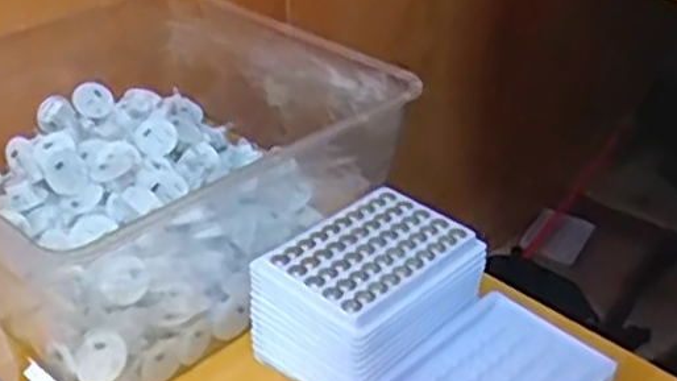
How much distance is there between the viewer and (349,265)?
525mm

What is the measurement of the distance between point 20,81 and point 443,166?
89.6 cm

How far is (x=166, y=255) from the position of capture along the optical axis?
56.9 cm

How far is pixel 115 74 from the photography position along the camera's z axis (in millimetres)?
756

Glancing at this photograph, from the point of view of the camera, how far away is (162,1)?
733 mm

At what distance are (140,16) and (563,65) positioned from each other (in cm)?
63.5

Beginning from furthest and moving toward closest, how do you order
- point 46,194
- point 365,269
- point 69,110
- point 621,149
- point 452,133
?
point 452,133 → point 621,149 → point 69,110 → point 46,194 → point 365,269

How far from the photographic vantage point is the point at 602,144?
4.174 feet

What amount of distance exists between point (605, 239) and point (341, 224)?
983 millimetres

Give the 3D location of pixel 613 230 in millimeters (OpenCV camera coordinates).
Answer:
(458, 66, 1423)

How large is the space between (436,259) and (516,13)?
2.259ft

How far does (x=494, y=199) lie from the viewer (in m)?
1.502

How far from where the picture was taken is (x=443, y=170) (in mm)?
1498

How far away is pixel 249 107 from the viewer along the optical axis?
0.750 metres

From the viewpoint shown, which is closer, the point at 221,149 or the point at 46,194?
the point at 46,194

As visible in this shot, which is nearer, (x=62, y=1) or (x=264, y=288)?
(x=264, y=288)

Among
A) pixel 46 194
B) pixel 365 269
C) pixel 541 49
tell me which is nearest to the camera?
pixel 365 269

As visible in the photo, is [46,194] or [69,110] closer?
[46,194]

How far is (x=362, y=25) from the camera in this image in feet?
3.250

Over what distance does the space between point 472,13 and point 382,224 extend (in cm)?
71.4

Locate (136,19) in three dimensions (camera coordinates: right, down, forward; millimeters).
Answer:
(-177, -150, 739)

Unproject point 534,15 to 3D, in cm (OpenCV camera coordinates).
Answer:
(25.7, -23.0, 111.4)

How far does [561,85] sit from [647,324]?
0.373 metres
